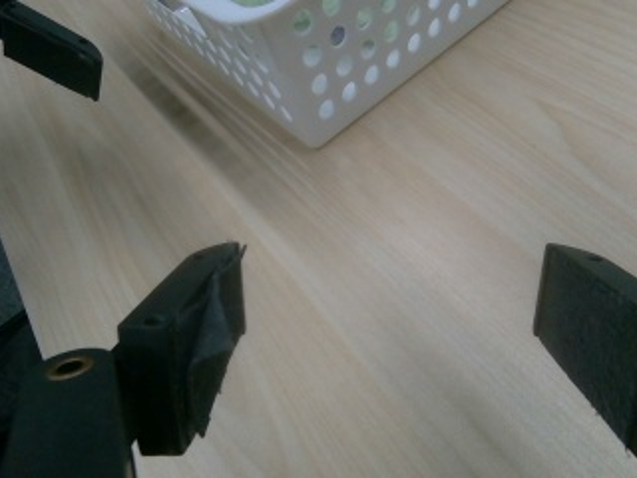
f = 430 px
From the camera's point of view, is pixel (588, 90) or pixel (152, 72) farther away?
pixel (152, 72)

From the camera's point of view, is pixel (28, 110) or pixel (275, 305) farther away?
pixel (28, 110)

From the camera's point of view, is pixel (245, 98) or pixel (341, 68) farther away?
pixel (245, 98)

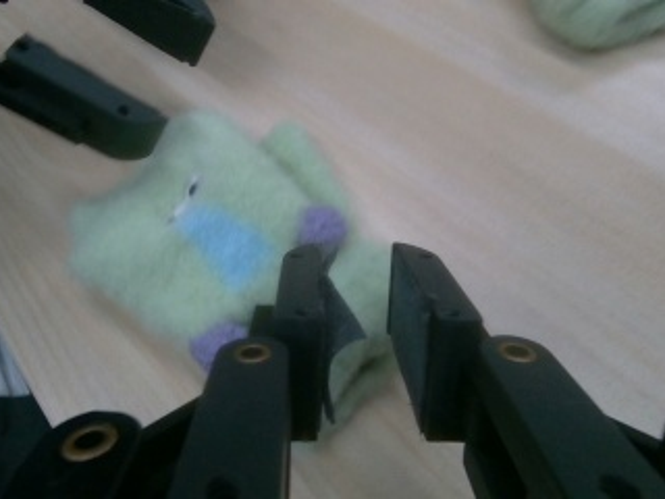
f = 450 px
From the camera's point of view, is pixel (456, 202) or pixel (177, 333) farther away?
pixel (456, 202)

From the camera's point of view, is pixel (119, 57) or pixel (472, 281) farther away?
pixel (119, 57)

